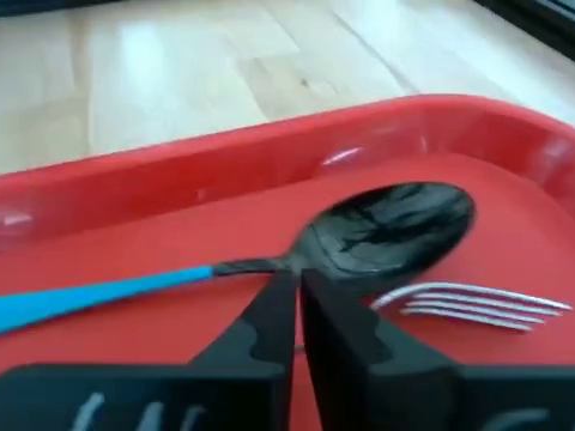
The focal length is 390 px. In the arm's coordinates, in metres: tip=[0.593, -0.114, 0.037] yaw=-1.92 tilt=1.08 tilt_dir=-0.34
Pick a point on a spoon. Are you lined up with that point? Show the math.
Spoon: pixel (231, 269)
Spot straight below the gripper: (290, 328)
Gap right in the picture ≈ -0.020 m
Gap up in the picture ≈ 0.019 m
Picture right, in the arm's axes = (cos(yaw), sin(yaw)) = (cos(-1.92), sin(-1.92)) = (-0.342, -0.940)
Picture up, in the arm's axes = (-sin(yaw), cos(yaw)) = (0.940, -0.342)
Move = gap right * picture right + gap up * picture up = -0.020 * (-0.342, -0.940) + 0.019 * (0.940, -0.342) = (0.025, 0.012) m
Goal = tip + move = (0.593, -0.114) + (0.025, 0.012) = (0.618, -0.102) m
Distance to move = sqrt(0.025^2 + 0.012^2) = 0.028 m
Lined up (within 0.02 m)? 0.028 >= 0.02, so no
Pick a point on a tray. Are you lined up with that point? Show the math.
Tray: pixel (173, 190)
Spot straight below the gripper: (290, 328)
Gap right in the picture ≈ -0.046 m
Gap up in the picture ≈ 0.056 m
Picture right, in the arm's axes = (cos(yaw), sin(yaw)) = (cos(-1.92), sin(-1.92)) = (-0.342, -0.940)
Picture up, in the arm's axes = (-sin(yaw), cos(yaw)) = (0.940, -0.342)
Move = gap right * picture right + gap up * picture up = -0.046 * (-0.342, -0.940) + 0.056 * (0.940, -0.342) = (0.068, 0.024) m
Goal = tip + move = (0.593, -0.114) + (0.068, 0.024) = (0.661, -0.090) m
Distance to move = sqrt(0.068^2 + 0.024^2) = 0.072 m
Lined up (within 0.02 m)? 0.072 >= 0.02, so no
